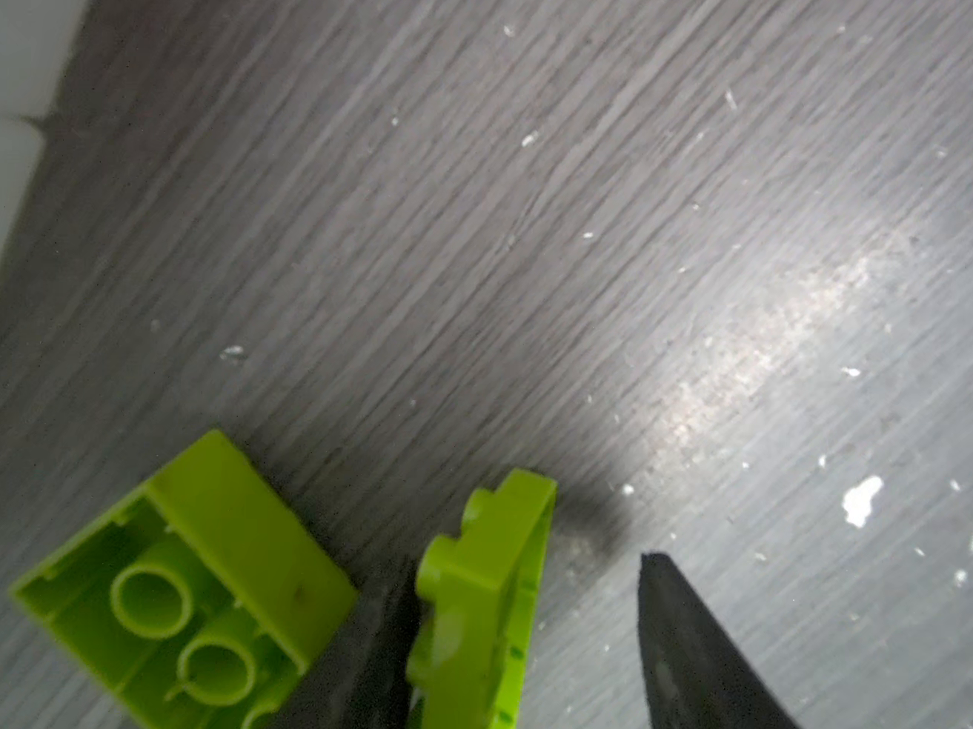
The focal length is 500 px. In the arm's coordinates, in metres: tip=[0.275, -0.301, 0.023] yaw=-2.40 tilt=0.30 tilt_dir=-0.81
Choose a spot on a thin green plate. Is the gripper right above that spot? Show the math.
Thin green plate: at (481, 610)
Where the gripper would land: (518, 590)
Offset right in the picture ≈ -0.005 m
Offset up in the picture ≈ 0.014 m, after correcting for the viewing angle (in raw pixels, the point is below the landing spot)
Picture right, in the arm's axes = (cos(yaw), sin(yaw)) = (cos(-2.40), sin(-2.40)) = (-0.737, -0.675)
Picture up, in the arm's axes = (-sin(yaw), cos(yaw)) = (0.675, -0.737)
Move = offset right · picture right + offset up · picture up = -0.005 · (-0.737, -0.675) + 0.014 · (0.675, -0.737) = (0.013, -0.007) m
Goal = tip + move = (0.275, -0.301) + (0.013, -0.007) = (0.288, -0.308) m
Distance to move = √(0.013² + (-0.007)²) = 0.015 m
Lined up (within 0.02 m)? 0.015 < 0.02, so yes
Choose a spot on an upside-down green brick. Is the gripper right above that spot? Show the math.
Upside-down green brick: at (181, 595)
Where the gripper would land: (518, 590)
Offset right in the picture ≈ -0.058 m
Offset up in the picture ≈ 0.005 m
Picture right, in the arm's axes = (cos(yaw), sin(yaw)) = (cos(-2.40), sin(-2.40)) = (-0.737, -0.675)
Picture up, in the arm's axes = (-sin(yaw), cos(yaw)) = (0.675, -0.737)
Move = offset right · picture right + offset up · picture up = -0.058 · (-0.737, -0.675) + 0.005 · (0.675, -0.737) = (0.046, 0.035) m
Goal = tip + move = (0.275, -0.301) + (0.046, 0.035) = (0.321, -0.266) m
Distance to move = √(0.046² + 0.035²) = 0.058 m
Lined up (within 0.02 m)? 0.058 ≥ 0.02, so no
